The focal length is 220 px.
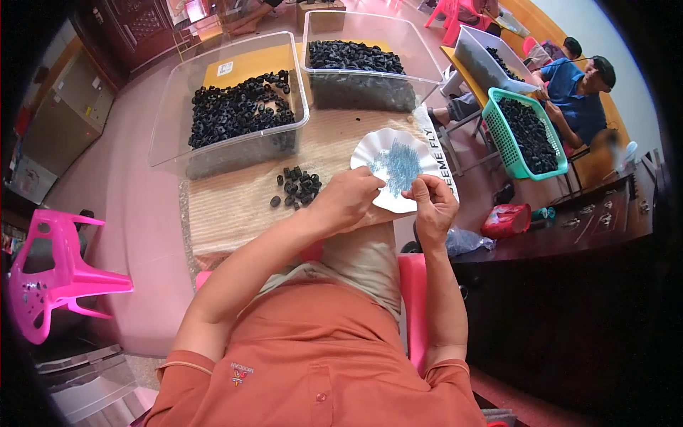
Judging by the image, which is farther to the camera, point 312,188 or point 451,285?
point 312,188

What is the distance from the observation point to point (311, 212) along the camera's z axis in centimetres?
30.5

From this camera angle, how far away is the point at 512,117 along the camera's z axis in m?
0.470

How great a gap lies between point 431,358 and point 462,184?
975mm

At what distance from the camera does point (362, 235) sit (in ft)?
1.537

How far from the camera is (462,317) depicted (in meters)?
0.331

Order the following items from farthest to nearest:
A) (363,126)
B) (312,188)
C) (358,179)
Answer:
(363,126)
(312,188)
(358,179)

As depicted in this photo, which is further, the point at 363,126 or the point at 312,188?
the point at 363,126

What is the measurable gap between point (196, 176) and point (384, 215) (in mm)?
400

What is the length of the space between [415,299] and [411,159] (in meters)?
0.296

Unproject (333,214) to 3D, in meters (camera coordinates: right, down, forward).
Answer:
(-0.004, -0.004, 0.305)

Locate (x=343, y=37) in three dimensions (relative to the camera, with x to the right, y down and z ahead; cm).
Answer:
(6.1, -149.3, 136.2)

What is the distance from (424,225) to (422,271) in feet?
0.438

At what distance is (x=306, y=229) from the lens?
0.986ft

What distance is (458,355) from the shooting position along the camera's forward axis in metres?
0.292

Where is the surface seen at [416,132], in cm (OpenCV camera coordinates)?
(19.3, -20.4, 47.7)

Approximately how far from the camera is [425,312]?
1.278 feet

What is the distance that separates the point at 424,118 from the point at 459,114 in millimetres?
679

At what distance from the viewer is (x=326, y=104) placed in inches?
17.58

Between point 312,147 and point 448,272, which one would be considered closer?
point 448,272

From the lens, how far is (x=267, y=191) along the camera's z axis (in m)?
0.418

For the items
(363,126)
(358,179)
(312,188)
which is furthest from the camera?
(363,126)

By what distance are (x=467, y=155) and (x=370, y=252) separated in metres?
0.985
